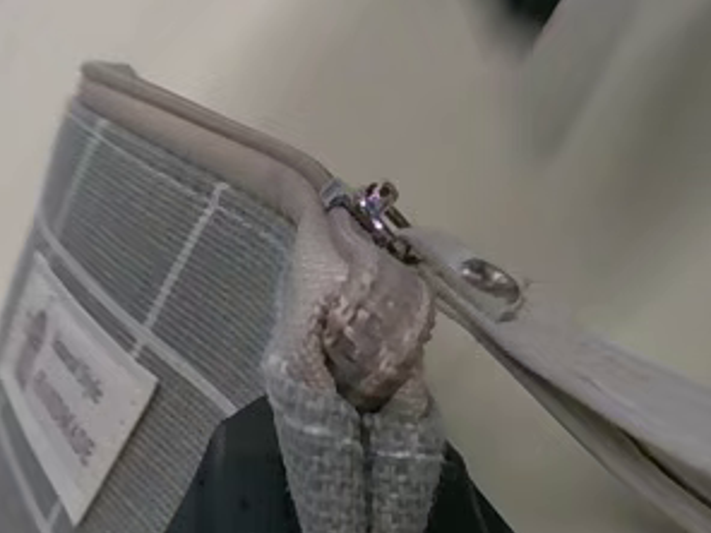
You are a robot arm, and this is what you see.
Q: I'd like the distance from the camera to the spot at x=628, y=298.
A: Looks like 13.7 cm.
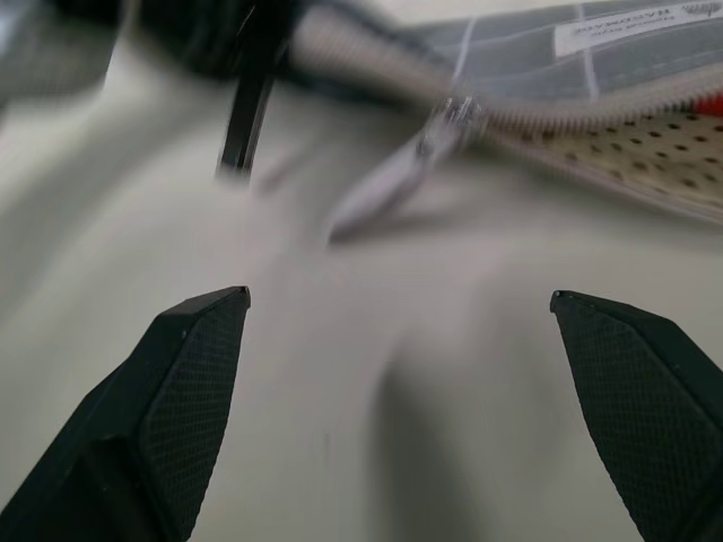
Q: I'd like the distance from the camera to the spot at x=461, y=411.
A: Looks like 11.8 cm.
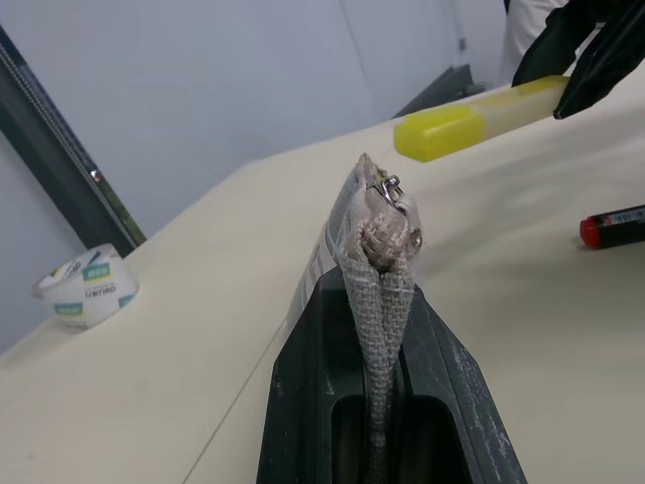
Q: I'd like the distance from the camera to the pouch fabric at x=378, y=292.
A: Looks like 6.6 cm.
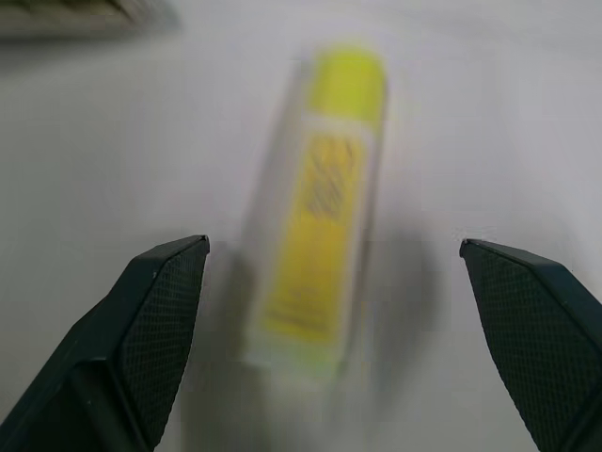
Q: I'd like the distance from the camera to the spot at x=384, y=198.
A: Looks like 11.8 cm.
